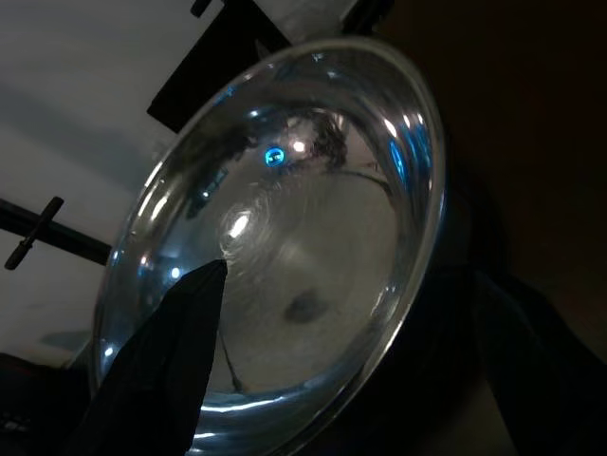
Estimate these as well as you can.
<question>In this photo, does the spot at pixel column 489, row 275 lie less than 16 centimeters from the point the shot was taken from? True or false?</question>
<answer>True</answer>
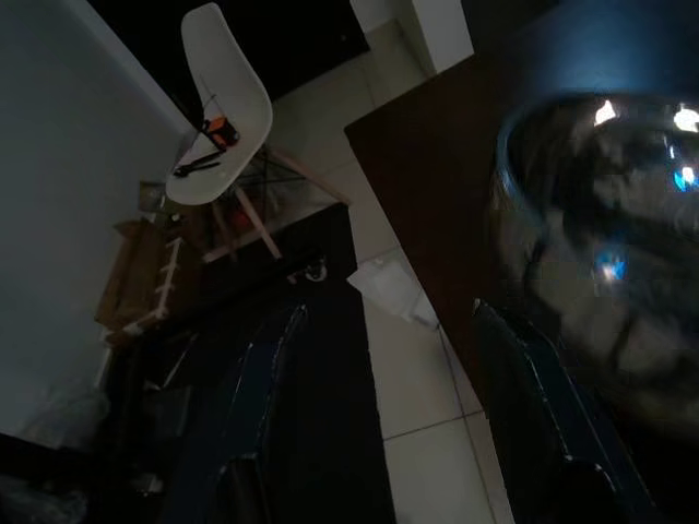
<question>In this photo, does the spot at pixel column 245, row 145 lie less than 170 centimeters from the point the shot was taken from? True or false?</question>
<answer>True</answer>
